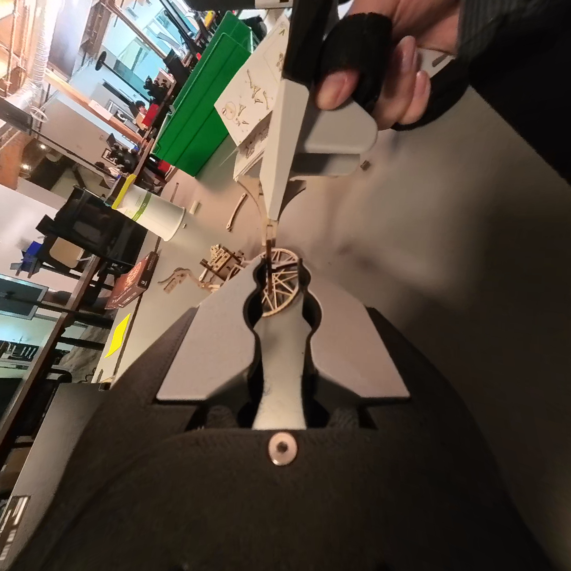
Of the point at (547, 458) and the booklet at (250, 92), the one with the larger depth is the booklet at (250, 92).
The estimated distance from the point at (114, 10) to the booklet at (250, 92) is 699.0cm.
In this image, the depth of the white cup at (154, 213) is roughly 50.0cm.
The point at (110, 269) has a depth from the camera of 206.3cm.
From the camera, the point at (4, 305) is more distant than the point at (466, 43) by 141.8cm.
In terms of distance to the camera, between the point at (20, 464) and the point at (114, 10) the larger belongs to the point at (114, 10).
